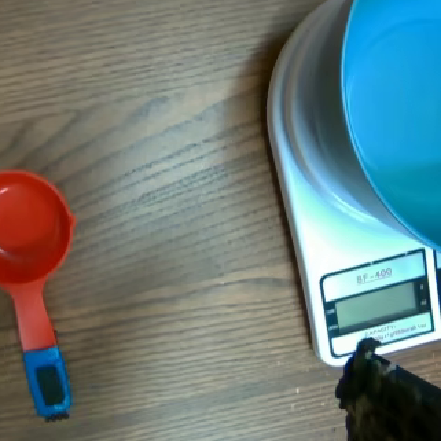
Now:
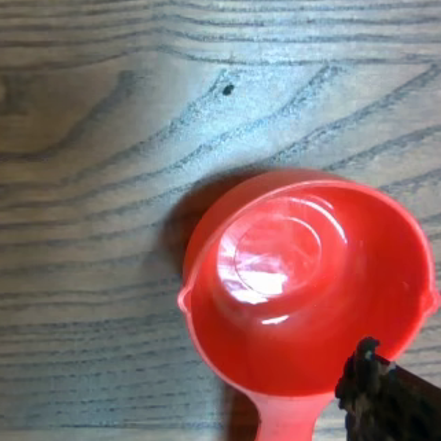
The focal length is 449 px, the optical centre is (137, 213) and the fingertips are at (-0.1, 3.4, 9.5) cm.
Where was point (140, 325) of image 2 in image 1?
out of view
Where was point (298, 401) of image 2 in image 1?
[29, 284]
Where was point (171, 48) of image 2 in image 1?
out of view
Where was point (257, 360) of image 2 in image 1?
[11, 271]
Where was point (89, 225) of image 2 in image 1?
out of view
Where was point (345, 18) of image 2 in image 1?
[29, 98]
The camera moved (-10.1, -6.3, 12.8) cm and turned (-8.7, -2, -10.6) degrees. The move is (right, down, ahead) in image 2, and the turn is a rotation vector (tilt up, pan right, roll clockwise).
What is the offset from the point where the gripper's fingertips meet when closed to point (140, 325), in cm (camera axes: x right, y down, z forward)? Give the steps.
Match in image 1: out of view, so can't triangulate
Depth ≈ 14.9 cm
Right of the camera = (x − centre x) × depth / focal length = (140 − 137) × 14.9 / 449 = 0.1 cm
Down from the camera = (y − centre y) × depth / focal length = (325 − 213) × 14.9 / 449 = 3.7 cm
From the fingertips = (right, down, depth) − fingertips = (0.1, 3.7, 14.9) − (-0.1, 3.4, 9.5) = (0.2, 0.3, 5.4) cm
Between the fingers? no
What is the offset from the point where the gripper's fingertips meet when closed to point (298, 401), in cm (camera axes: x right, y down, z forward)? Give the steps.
Match in image 1: (29, 284)
Lens distortion: small
Corrected for the turn = (29, 284) rotated by (8.7, 2, 10.6) degrees = (42, 196)
Shift in x = 42 − 298 = -256 px
Pixels from centre = 42 − 137 = -95 px
Depth = (focal length × move right − pixels from centre × move ahead) / shift = (449 × (-10.1) − (-95) × 12.8) / (-256) = (-4534.9 − (-1216)) / (-256) = -3318.9 / (-256) = 13.0 cm
Right of the camera = (x − centre x) × depth / focal length = (298 − 137) × 13.0 / 449 = 4.7 cm
Down from the camera = (y − centre y) × depth / focal length = (401 − 213) × 13.0 / 449 = 5.4 cm
From the fingertips = (right, down, depth) − fingertips = (4.7, 5.4, 13.0) − (-0.1, 3.4, 9.5) = (4.8, 2.0, 3.5) cm
Between the fingers? no
